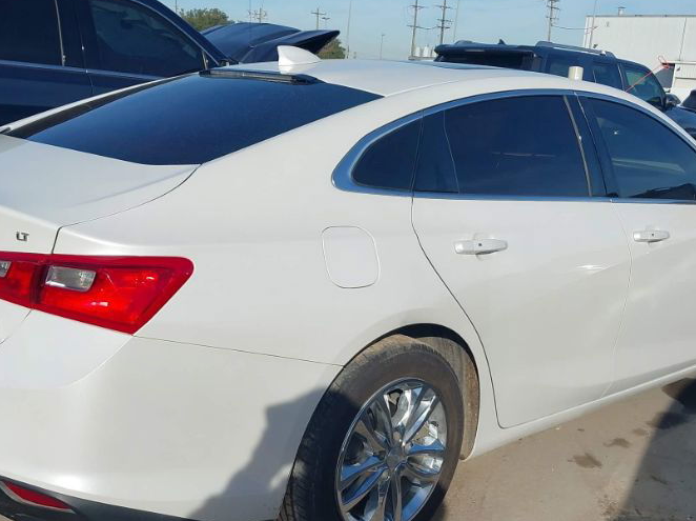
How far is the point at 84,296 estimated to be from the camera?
210 cm

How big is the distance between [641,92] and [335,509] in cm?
1030

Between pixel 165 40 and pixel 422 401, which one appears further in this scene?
pixel 165 40

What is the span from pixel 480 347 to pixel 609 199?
3.27ft

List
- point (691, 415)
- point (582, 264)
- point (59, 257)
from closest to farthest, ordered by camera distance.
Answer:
1. point (59, 257)
2. point (582, 264)
3. point (691, 415)

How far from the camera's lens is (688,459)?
153 inches

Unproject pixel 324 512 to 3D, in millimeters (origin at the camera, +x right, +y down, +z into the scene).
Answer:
(-71, 748, 2545)

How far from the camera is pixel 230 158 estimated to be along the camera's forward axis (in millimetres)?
2503

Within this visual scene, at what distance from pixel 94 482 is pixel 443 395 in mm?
1199

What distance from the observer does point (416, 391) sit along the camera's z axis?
9.12 ft

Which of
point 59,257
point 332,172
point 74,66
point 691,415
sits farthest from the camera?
point 74,66

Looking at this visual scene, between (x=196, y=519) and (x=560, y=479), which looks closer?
(x=196, y=519)

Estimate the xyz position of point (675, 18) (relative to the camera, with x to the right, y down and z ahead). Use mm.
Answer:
(20095, -14836, 54194)

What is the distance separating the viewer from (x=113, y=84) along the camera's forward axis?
18.2 ft

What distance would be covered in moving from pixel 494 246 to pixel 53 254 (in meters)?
1.48

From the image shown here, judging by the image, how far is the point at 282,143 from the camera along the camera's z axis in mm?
2595

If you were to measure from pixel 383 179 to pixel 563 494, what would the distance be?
5.24 feet

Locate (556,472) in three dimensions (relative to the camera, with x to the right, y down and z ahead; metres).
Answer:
(0.88, 0.90, 3.67)

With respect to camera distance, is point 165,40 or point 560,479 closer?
point 560,479

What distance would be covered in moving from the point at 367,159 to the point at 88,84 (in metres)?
3.30

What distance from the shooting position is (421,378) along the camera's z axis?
108 inches

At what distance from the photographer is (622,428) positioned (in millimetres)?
4183

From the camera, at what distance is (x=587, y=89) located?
144 inches
